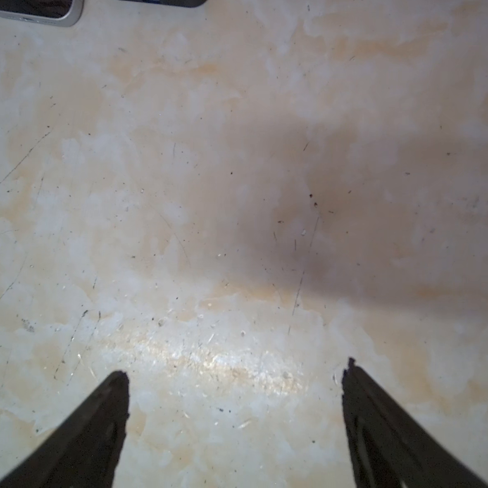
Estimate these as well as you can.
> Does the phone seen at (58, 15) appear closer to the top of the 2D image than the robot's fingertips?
Yes.
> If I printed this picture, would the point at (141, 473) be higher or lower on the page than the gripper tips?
In the picture, the point at (141, 473) appears lower than the gripper tips.
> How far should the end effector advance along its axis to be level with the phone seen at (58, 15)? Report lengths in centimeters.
Estimated 15.6 centimeters.
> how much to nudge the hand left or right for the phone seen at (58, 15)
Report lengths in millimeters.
110 millimeters left, roughly.
